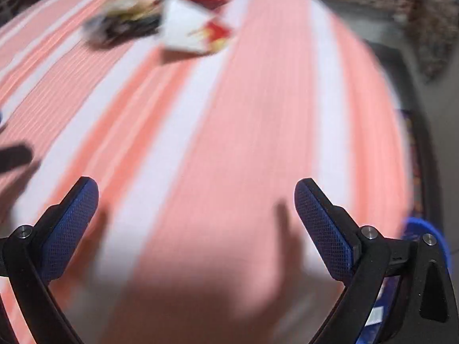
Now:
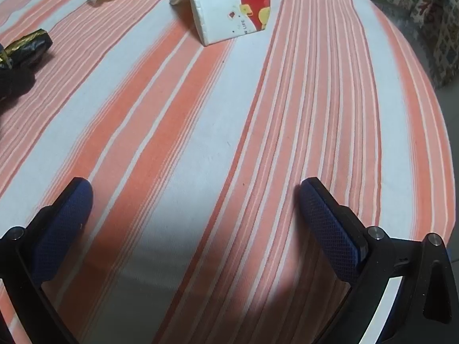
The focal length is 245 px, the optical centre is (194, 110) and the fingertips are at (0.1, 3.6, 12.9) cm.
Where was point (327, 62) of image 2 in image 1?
[276, 77]
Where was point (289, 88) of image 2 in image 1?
[239, 102]
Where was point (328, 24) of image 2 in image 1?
[283, 42]
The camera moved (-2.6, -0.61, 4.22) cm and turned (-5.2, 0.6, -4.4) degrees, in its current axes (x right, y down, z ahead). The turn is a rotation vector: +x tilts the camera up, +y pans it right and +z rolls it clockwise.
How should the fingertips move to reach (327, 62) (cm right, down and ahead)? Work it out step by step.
Same point in image 1: (276, 77)
Lens distortion: too large to triangulate
Depth ≈ 15.7 cm
Right of the camera ≈ 9.6 cm
Down from the camera ≈ -3.5 cm
From the fingertips = (right, down, depth) − fingertips = (9.6, -3.5, 15.7) − (0.1, 3.6, 12.9) = (9.5, -7.1, 2.8) cm
Would the fingertips close on that exact spot? no
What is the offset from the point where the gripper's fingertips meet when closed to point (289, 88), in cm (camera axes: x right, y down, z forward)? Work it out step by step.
Same point in image 1: (239, 102)
Lens distortion: too large to triangulate
Depth ≈ 14.3 cm
Right of the camera ≈ 5.9 cm
Down from the camera ≈ -1.3 cm
From the fingertips = (right, down, depth) − fingertips = (5.9, -1.3, 14.3) − (0.1, 3.6, 12.9) = (5.8, -4.9, 1.4) cm
Would the fingertips close on that exact spot? no
